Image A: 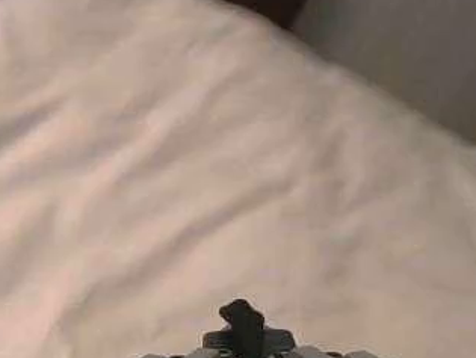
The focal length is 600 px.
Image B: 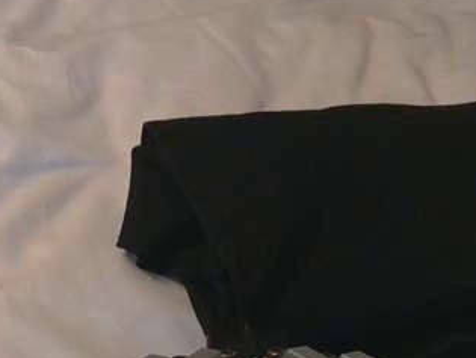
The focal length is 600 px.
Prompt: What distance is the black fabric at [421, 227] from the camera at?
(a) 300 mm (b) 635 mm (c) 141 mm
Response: a

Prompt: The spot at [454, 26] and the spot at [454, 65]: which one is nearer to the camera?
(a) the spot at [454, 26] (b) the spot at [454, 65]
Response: b

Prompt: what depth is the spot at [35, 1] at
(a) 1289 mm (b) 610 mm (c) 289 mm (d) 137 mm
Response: b

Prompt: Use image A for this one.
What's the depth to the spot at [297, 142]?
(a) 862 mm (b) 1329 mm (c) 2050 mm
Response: a

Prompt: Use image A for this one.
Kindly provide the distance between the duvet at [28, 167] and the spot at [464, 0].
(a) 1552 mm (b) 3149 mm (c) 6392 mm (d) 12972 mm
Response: b

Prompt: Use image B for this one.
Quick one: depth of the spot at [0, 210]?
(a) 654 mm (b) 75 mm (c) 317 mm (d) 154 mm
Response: c

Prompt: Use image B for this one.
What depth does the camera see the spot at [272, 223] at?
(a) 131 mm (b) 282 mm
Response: b

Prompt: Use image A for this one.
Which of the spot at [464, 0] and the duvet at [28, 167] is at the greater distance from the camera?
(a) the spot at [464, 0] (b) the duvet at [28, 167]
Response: a

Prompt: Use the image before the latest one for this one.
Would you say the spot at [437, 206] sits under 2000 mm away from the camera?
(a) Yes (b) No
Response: a

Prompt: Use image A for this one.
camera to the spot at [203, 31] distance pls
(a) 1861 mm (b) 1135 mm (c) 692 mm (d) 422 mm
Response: b

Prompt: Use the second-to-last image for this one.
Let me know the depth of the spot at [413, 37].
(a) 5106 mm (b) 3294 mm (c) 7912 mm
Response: b

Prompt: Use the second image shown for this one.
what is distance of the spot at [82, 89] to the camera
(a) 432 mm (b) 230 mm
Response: a

